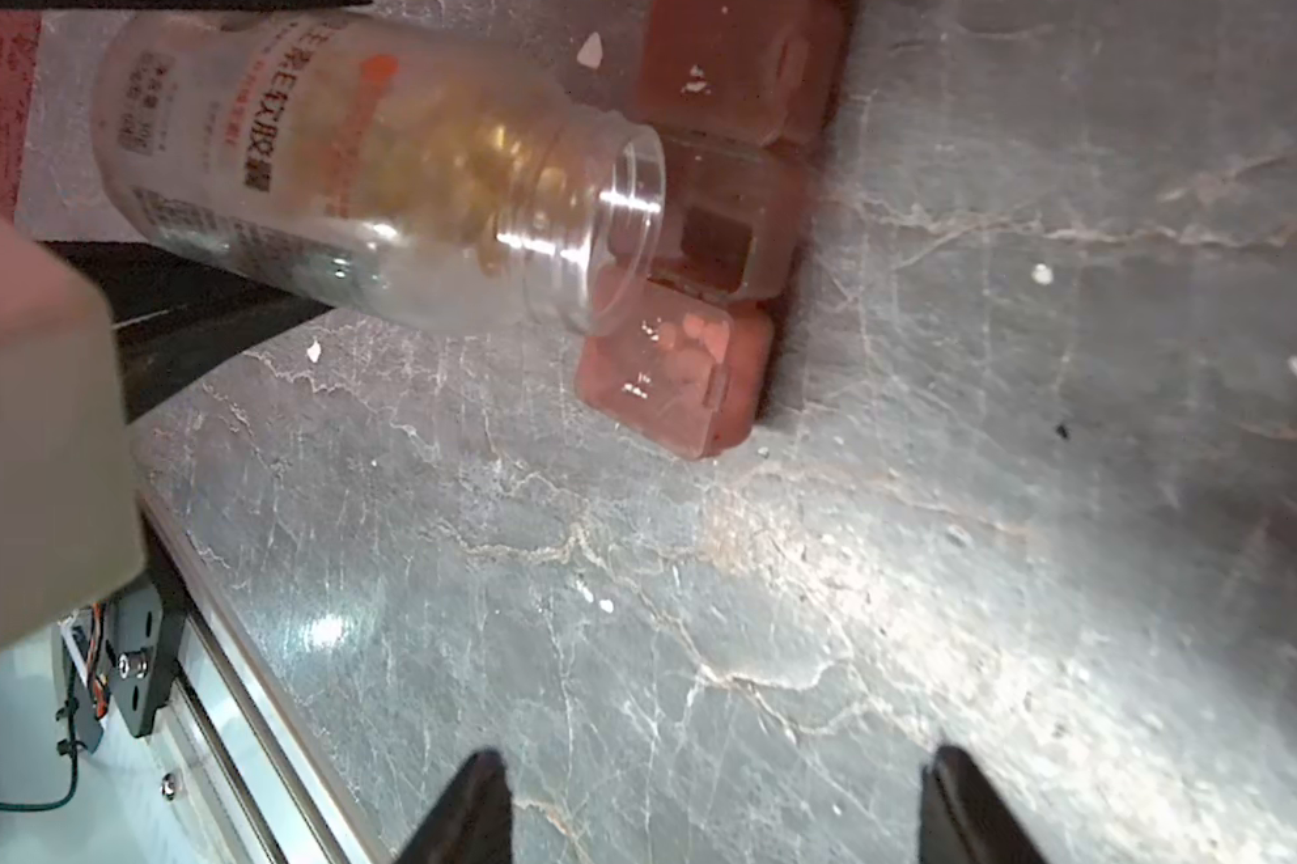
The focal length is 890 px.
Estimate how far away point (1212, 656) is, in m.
0.132
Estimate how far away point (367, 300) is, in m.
0.151
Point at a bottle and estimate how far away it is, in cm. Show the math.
Pixel: (363, 159)
Edges: (95, 93), (657, 239)
Size in pixels = √((657 - 95)² + (239 - 93)²) = 581 px
Physical size ≈ 9.8 cm
Distance = focal length · physical size / size in pixels = 890 · 9.8 / 581 = 15.0 cm
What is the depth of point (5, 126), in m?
0.607
